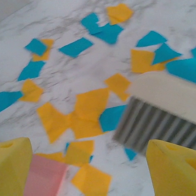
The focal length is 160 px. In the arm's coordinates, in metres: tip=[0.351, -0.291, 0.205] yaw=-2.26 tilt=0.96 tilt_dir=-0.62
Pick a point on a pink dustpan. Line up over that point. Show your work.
Pink dustpan: at (44, 179)
Going straight down, the gripper lands at: (101, 163)
Offset right in the picture ≈ -0.094 m
Offset up in the picture ≈ -0.027 m
Picture right, in the arm's axes = (cos(yaw), sin(yaw)) = (cos(-2.26), sin(-2.26)) = (-0.636, -0.772)
Picture up, in the arm's axes = (-sin(yaw), cos(yaw)) = (0.772, -0.636)
Move = offset right · picture right + offset up · picture up = -0.094 · (-0.636, -0.772) + (-0.027) · (0.772, -0.636) = (0.039, 0.090) m
Target = tip + move = (0.351, -0.291) + (0.039, 0.090) = (0.390, -0.201) m
Length of the move = √(0.039² + 0.090²) = 0.098 m
Lined up to begin with (within 0.02 m)? 0.098 ≥ 0.02, so no
